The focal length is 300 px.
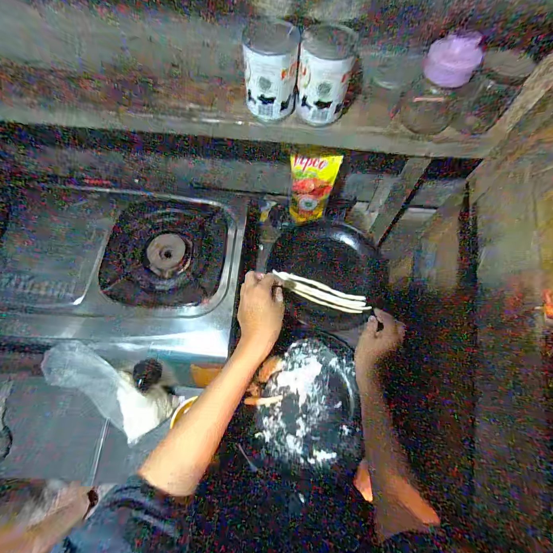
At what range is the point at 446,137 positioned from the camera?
473mm

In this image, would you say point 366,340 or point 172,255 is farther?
point 172,255

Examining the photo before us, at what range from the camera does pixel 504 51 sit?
0.39 meters

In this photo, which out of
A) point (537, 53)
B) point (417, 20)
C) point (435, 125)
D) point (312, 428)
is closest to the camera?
point (537, 53)

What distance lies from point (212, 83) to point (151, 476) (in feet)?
1.91

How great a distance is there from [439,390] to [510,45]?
1.480 ft

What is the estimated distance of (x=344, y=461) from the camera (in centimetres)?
51.5

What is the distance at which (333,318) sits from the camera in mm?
618

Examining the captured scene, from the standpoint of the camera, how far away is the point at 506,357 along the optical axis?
324 mm

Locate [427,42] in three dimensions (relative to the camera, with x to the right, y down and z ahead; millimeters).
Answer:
(210, -325, 419)

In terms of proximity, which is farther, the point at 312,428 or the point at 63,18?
the point at 312,428

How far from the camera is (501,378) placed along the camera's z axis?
1.048ft

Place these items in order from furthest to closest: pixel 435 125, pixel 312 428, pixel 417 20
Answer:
1. pixel 312 428
2. pixel 435 125
3. pixel 417 20

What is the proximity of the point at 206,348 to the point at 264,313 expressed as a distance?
208 mm

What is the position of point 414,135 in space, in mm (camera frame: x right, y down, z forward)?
(230, -235, 500)

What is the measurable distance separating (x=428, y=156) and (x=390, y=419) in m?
0.42

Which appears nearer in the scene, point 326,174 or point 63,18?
point 63,18

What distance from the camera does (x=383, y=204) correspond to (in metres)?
0.58

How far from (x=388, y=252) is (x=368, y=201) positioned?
4.35 inches

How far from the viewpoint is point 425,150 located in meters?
0.50

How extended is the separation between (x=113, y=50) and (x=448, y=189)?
555 millimetres

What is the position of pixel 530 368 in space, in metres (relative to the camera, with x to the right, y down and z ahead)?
(0.251, 0.091, 0.297)

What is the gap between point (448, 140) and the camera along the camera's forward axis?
18.59 inches
